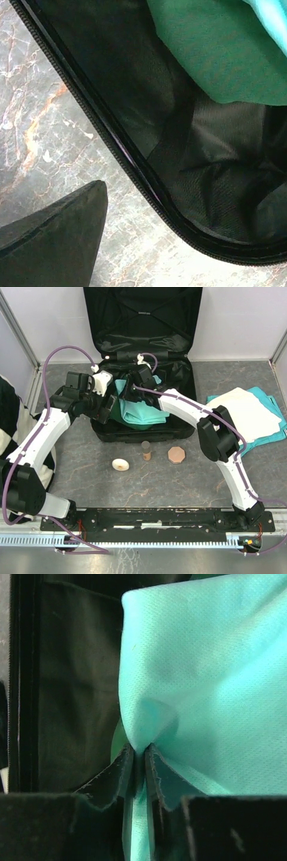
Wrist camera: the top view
I need to know if the dark green cloth located at (237, 56) is closer than 40cm to the camera.
=> yes
From this vantage point, how far off is the spot at (78, 217) in centimeters?
=> about 12.3cm
From this vantage point, how far off is the spot at (263, 160) in centimeters?
=> about 26.4cm
Guess how far the spot at (6, 205) is from the lens. Answer in centimeters.
=> about 36.0cm
Given 72cm, is the spot at (14, 85) nearer the camera than that?
=> yes
What is the distance between the camera and the spot at (173, 34) in centimeters?
=> about 22.9cm
Find the distance between the spot at (89, 113) and the camera. Answer in centimeters.
=> about 19.9cm
